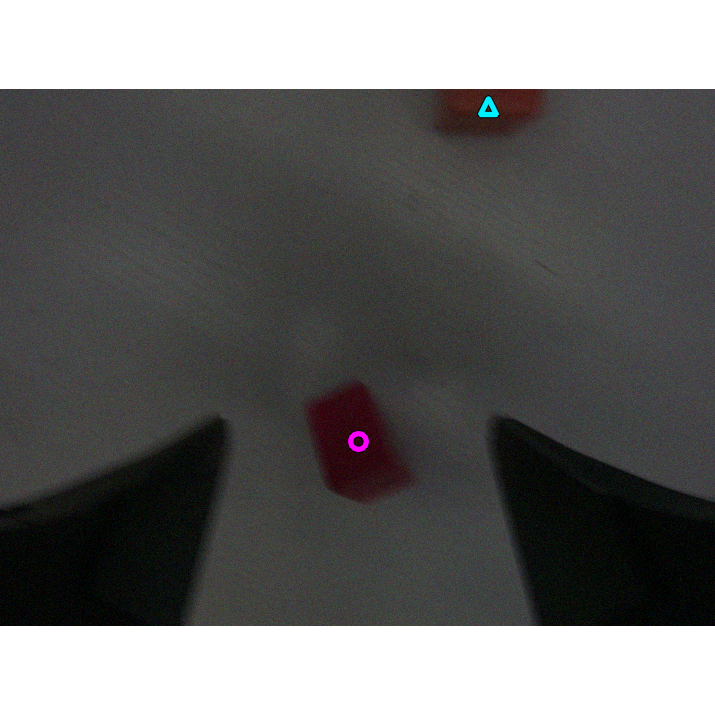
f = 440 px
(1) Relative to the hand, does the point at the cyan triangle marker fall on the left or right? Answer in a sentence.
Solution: With respect to the fingers, the point at the cyan triangle marker is located on the right.
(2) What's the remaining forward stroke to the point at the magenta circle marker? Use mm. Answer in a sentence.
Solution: In the pointing direction, the distance still to close between the jaws and the point at the magenta circle marker is 11 mm.
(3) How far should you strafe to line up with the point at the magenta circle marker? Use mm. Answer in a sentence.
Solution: The lateral move that lines the hand up with the point at the magenta circle marker is 2 mm left.
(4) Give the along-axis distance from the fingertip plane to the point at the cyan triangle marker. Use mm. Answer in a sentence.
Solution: Along the gripper's pointing direction, the point at the cyan triangle marker lies ahead of the fingertips by 70 mm.
